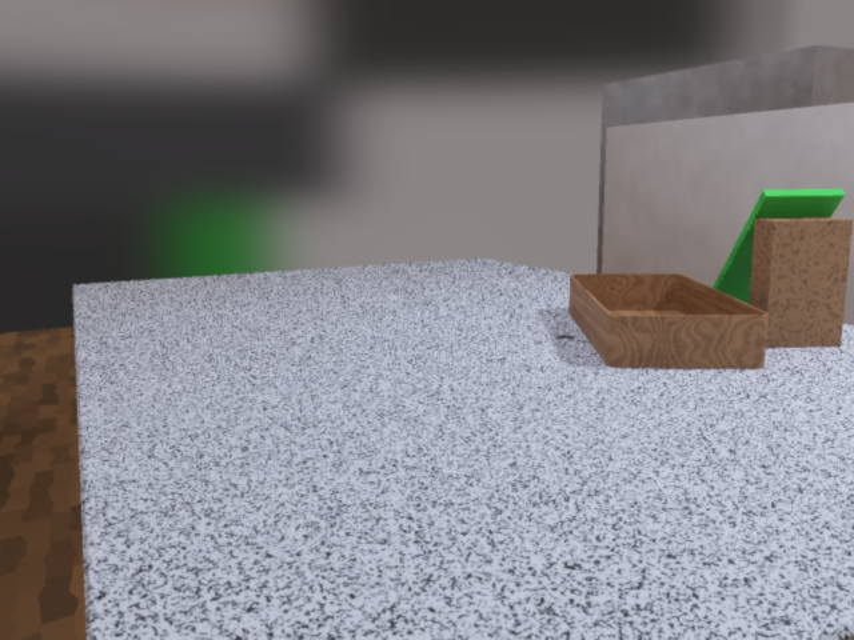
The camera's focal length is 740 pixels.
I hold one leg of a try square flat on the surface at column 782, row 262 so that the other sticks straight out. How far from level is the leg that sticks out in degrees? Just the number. 0
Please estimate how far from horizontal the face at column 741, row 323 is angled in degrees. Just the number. 87
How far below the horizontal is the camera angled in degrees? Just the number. 11
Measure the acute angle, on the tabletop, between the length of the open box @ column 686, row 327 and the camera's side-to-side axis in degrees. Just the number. 87
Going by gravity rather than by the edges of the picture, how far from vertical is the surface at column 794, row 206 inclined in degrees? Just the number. 42
